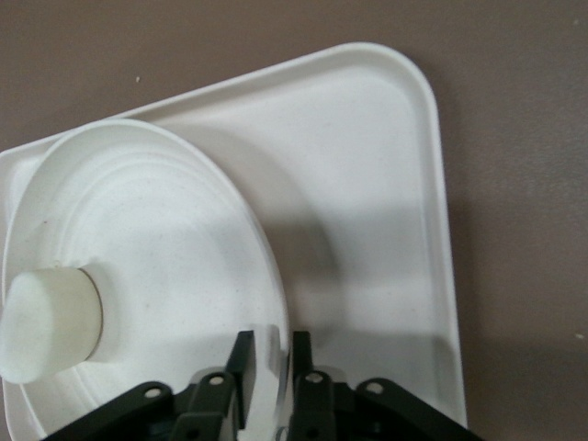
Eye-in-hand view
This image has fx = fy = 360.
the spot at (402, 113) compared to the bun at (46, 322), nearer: spot at (402, 113)
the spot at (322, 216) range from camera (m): 0.153
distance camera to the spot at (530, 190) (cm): 12.6
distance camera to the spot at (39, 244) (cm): 21.6
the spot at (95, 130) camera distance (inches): 6.9
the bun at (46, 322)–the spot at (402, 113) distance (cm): 20.6
